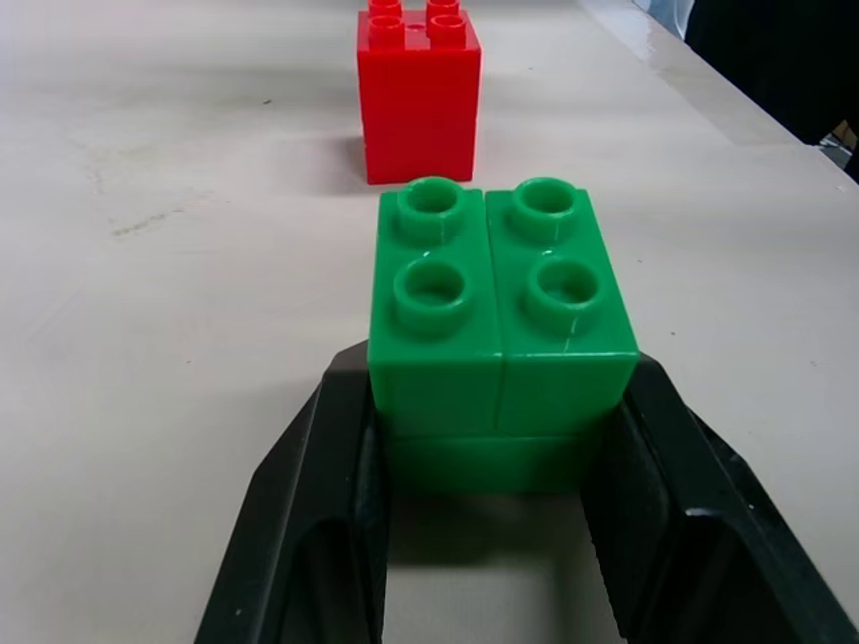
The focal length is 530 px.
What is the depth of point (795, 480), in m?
0.07
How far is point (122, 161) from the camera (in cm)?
14.5
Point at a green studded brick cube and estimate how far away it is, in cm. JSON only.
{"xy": [571, 352], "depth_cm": 6.3}
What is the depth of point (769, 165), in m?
0.14
